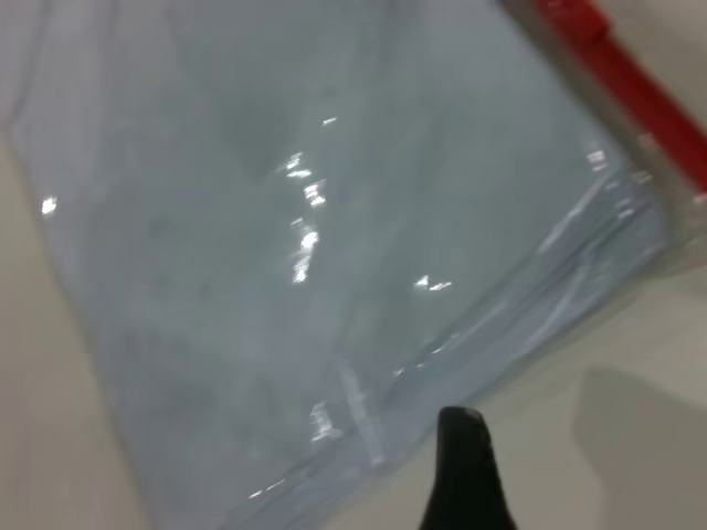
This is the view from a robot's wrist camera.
From where the picture was taken, the spot at pixel (500, 322) is about 8 inches away.
The vector from the zipper @ (619, 78) to the spot at pixel (196, 69) has a length of 6 inches.
As the crow flies, the spot at pixel (394, 497) to the bag @ (276, 220) is 4 inches.
Seen from the camera, the spot at pixel (324, 93) lies further off than the zipper @ (619, 78) by about 2 inches.
Relative to the camera, the bag @ (276, 220) sits at a depth of 9 inches.
The estimated depth of the spot at pixel (394, 497) from the camera is 8 inches.
In camera coordinates, the spot at pixel (658, 158) has a depth of 7 inches.
Of the spot at pixel (456, 435) and the spot at pixel (196, 69), the one sitting further away is the spot at pixel (196, 69).
